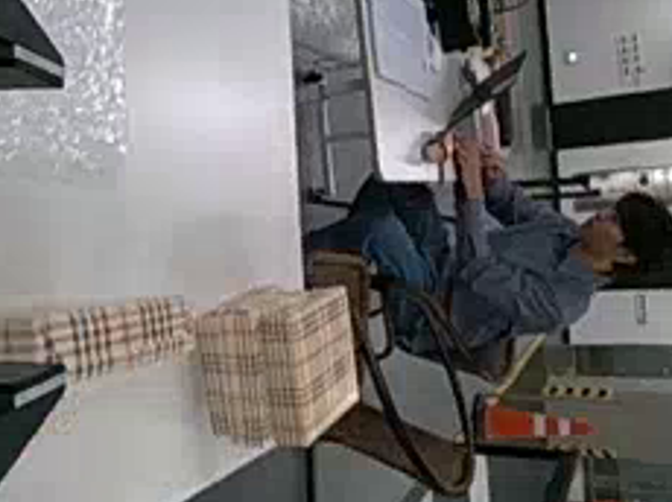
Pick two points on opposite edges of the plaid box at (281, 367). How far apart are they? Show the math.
Physical size: about 12.6 cm
Endpoints: (206, 375), (352, 360)
Size in the image = sqrt((352 - 206)^2 + (375 - 360)^2) = 147 px
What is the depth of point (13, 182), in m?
0.378
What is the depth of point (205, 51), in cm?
57.0
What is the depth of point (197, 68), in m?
0.555
